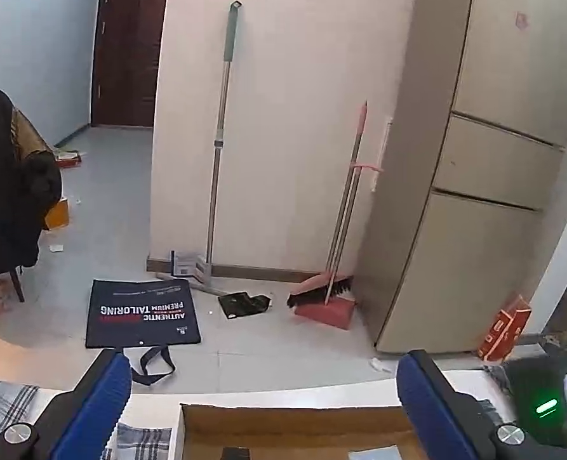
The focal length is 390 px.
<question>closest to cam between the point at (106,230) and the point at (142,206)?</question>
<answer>the point at (106,230)</answer>
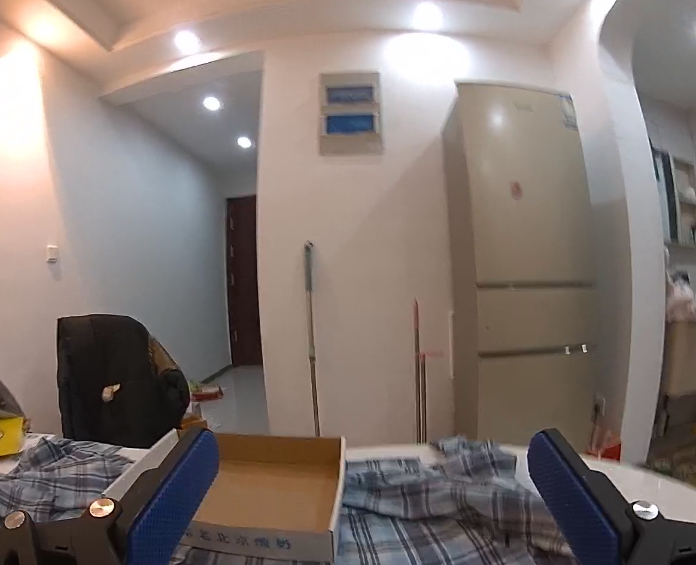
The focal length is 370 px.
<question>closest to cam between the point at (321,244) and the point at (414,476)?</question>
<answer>the point at (414,476)</answer>
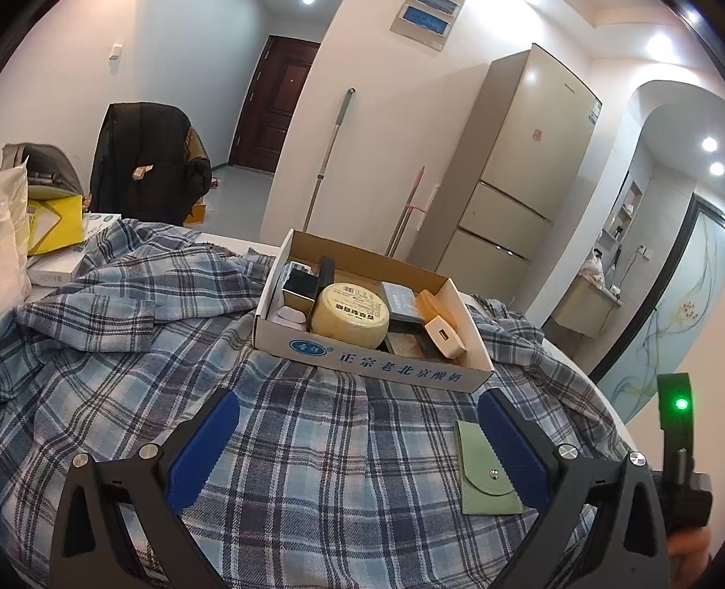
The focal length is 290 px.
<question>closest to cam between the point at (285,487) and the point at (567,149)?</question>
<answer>the point at (285,487)</answer>
